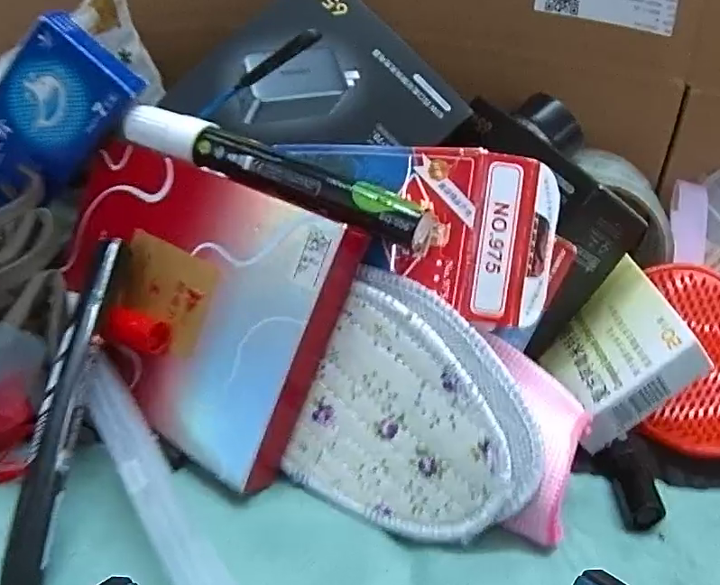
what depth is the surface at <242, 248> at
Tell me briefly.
24.1 centimetres, roughly.
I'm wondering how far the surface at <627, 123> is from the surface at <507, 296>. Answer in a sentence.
My estimate is 20.1 centimetres.
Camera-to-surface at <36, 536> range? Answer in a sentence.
Its depth is about 18.7 centimetres.
